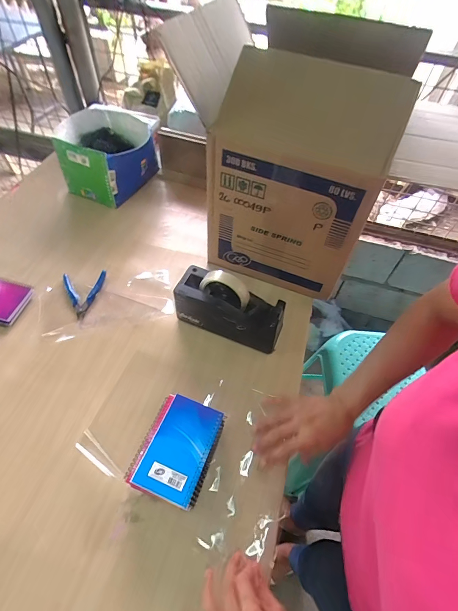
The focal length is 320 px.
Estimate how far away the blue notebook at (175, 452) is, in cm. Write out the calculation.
Endpoints: (199, 402), (158, 497)
True span ≈ 14.5 cm
Span in pixels = √((199 - 158)² + (497 - 402)²) = 103 px
Depth = focal length · true span / span in pixels = 320 · 14.5 / 103 = 45.0 cm
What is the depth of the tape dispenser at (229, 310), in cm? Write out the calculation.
Endpoints: (176, 285), (282, 327)
True span ≈ 21.0 cm
Span in pixels = √((282 - 176)² + (327 - 285)²) = 114 px
Depth = focal length · true span / span in pixels = 320 · 21.0 / 114 = 58.9 cm
